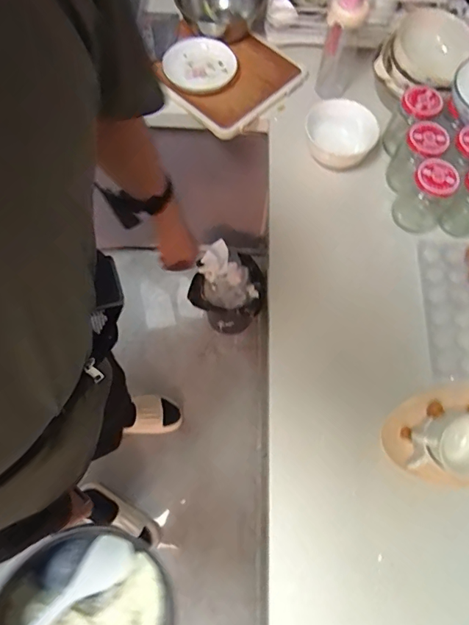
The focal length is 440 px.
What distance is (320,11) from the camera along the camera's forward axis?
1026 mm

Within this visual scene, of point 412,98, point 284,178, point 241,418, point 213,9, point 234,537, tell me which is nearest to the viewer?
point 412,98

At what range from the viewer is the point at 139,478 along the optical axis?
1.495 metres

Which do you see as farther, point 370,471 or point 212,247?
point 212,247

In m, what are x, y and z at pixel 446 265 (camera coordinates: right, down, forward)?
(0.431, -0.095, 0.888)

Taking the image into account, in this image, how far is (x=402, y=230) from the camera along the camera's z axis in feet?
3.014

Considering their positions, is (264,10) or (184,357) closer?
(264,10)

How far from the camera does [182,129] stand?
1.058 metres

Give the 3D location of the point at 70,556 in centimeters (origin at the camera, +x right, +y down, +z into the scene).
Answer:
(-23.2, 34.4, 61.7)

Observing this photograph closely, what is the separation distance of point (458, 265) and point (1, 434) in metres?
0.855

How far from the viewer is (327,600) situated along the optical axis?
65.3cm

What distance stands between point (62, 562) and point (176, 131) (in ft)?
2.998

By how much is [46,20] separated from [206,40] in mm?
943

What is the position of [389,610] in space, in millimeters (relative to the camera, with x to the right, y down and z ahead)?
(227, 438, 641)

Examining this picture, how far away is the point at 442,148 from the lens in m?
0.838

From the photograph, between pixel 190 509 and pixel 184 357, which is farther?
pixel 184 357

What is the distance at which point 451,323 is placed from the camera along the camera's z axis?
826 millimetres

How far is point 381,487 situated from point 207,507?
0.823 meters

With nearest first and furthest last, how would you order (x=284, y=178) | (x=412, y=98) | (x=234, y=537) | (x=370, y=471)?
1. (x=370, y=471)
2. (x=412, y=98)
3. (x=284, y=178)
4. (x=234, y=537)

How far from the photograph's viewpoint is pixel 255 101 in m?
1.028

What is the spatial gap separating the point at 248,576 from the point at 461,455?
0.893 meters

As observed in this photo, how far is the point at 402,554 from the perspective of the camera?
694 millimetres

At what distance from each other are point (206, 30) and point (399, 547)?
1.152 meters
